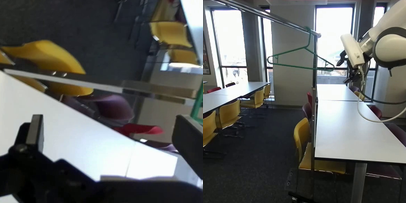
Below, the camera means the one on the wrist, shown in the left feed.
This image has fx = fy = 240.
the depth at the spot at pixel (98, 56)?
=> About 273 centimetres
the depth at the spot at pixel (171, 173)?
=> About 324 centimetres
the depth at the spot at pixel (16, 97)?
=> About 88 centimetres
